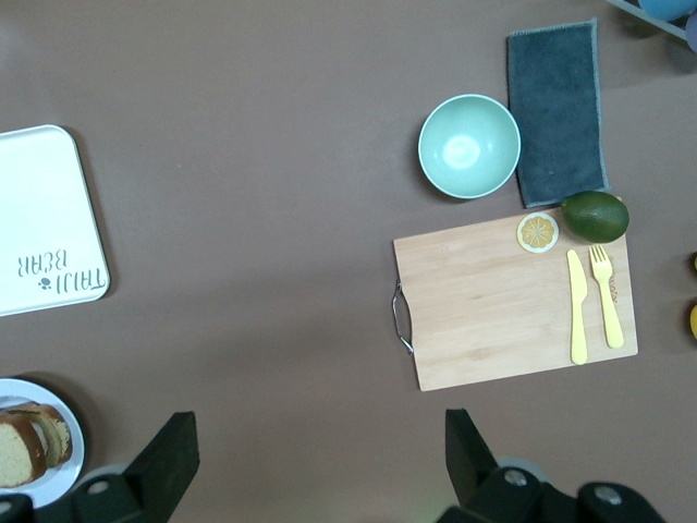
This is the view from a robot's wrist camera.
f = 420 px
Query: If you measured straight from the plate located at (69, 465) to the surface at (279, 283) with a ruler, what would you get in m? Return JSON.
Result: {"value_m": 0.444}
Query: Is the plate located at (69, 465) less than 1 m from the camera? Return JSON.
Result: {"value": true}
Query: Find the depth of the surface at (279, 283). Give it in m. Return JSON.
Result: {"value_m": 0.636}
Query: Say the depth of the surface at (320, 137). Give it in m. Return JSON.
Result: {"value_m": 0.605}
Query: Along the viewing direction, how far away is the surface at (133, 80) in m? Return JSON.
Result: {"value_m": 0.602}
